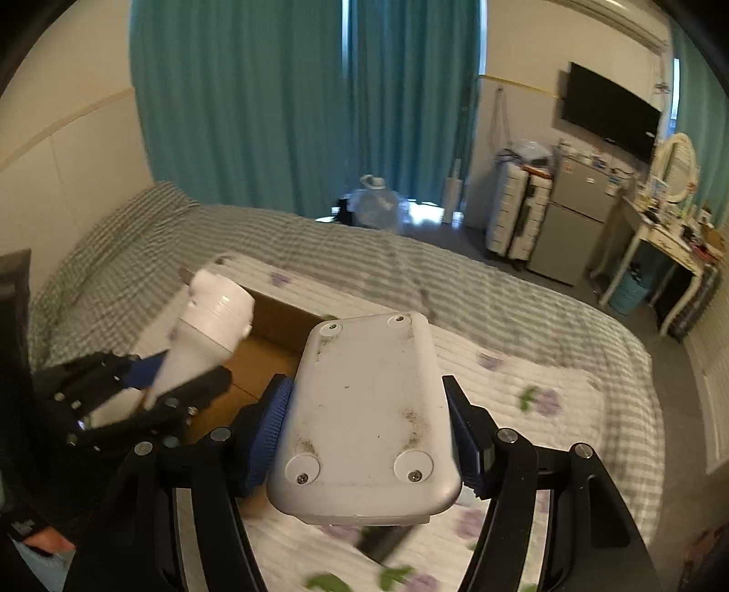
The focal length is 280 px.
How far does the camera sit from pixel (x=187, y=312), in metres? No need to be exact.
0.14 metres
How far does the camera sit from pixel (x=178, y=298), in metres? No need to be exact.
0.47 metres
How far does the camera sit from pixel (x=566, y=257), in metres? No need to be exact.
1.44 metres
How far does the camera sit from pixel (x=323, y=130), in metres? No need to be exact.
1.59 metres
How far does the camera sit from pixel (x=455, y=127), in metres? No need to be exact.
1.64 metres
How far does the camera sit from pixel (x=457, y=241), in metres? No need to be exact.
1.91 metres
